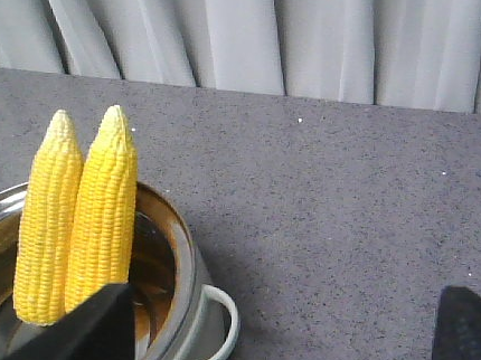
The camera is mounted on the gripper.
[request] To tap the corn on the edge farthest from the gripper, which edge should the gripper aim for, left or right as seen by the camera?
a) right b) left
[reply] b
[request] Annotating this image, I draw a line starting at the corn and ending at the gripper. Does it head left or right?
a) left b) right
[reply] b
